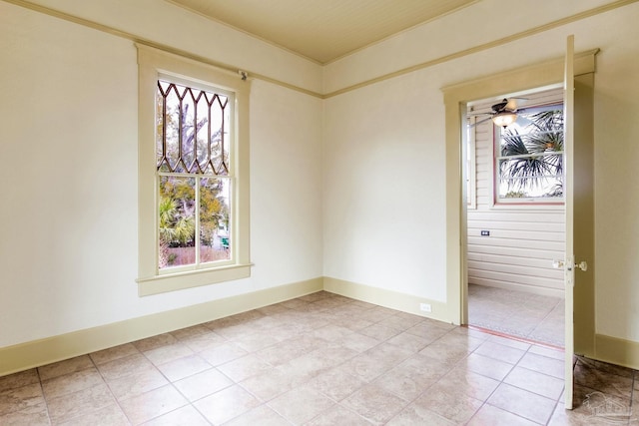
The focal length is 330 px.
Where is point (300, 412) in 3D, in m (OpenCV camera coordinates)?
(-0.12, 1.28, 2.13)

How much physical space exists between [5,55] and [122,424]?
9.38ft

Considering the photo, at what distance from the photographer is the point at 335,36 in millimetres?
4168

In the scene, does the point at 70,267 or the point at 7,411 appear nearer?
the point at 7,411

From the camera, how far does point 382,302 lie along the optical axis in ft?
14.0

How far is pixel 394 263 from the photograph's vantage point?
417 cm

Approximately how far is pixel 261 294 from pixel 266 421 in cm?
228

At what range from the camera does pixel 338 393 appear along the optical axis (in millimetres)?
2340

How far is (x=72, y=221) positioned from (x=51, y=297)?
0.65 meters

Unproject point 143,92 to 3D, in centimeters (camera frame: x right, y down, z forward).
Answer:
(-171, -117, 323)

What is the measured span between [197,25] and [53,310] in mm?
3119

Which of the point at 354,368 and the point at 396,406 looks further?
the point at 354,368

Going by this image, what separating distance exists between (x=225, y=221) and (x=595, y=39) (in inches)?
156

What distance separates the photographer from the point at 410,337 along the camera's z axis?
329 centimetres

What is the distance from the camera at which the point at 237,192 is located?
4004mm

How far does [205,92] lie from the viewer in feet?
12.4

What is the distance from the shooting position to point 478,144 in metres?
5.56

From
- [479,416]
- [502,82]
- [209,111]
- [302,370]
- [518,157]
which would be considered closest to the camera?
[479,416]

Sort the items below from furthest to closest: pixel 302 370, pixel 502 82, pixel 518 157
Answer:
1. pixel 518 157
2. pixel 502 82
3. pixel 302 370

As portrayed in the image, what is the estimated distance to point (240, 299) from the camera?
160 inches

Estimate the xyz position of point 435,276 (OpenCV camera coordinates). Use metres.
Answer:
(1.32, 0.73, 3.78)

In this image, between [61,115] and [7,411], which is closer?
[7,411]

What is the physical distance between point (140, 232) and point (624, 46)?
14.8ft
